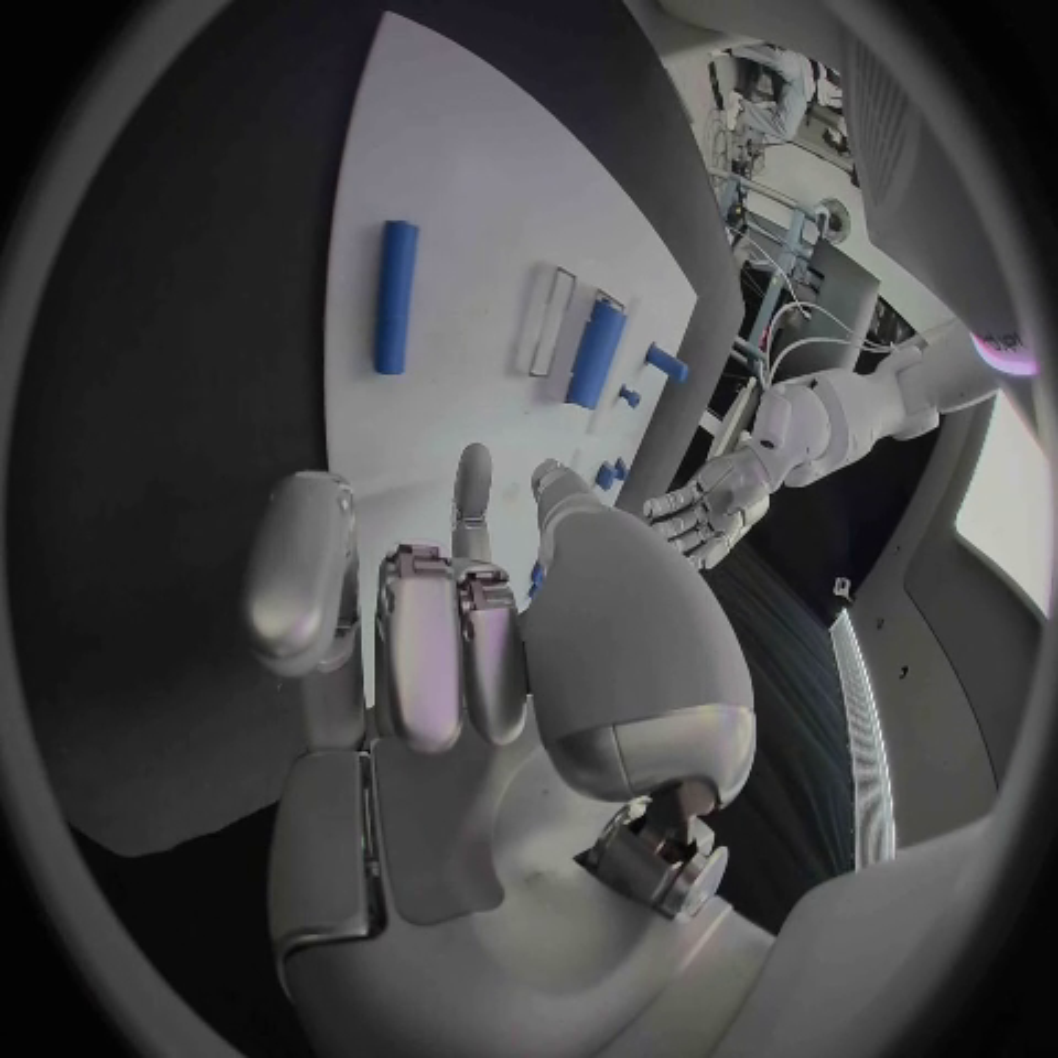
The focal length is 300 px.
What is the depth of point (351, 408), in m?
0.12
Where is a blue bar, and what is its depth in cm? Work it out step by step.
Location: (400, 289)
Opposite edges: (388, 374), (401, 220)
Span in the image = √((401 - 388)² + (374 - 220)²) = 155 px
Physical span ≈ 5.0 cm
Depth = focal length × physical span / span in the image = 300 × 5.0 / 155 = 9.7 cm
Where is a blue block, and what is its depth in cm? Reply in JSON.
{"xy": [598, 351], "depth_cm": 17.9}
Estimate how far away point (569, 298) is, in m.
0.16
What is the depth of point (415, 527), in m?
0.18
